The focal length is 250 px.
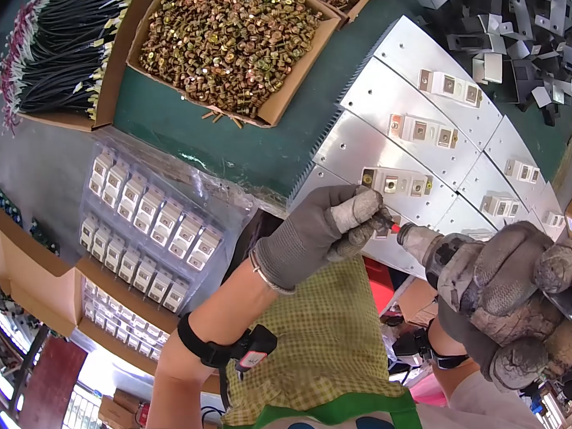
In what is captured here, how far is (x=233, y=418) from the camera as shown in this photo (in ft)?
0.614

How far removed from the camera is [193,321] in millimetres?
237

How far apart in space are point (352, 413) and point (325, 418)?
30mm

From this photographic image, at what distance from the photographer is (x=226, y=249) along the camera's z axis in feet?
1.192

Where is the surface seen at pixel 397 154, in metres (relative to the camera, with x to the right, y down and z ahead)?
(0.125, -0.070, 0.260)

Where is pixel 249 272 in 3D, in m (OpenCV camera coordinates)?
(-0.034, 0.051, 0.221)

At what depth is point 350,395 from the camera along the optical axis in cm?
18.6

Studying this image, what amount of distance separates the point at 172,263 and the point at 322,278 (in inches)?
11.94

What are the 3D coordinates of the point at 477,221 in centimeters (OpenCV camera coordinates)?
(28.2, 1.1, 29.3)

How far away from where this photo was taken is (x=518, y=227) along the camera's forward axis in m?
0.084

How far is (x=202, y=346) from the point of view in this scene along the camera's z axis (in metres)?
0.228

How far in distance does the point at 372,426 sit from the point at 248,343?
0.540 feet

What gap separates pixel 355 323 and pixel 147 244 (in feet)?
1.274

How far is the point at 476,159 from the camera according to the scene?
0.253 metres

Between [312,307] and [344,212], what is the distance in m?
0.310

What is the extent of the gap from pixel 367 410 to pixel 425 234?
0.168 metres

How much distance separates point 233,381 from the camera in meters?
0.370

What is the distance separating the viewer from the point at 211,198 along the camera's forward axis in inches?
13.25
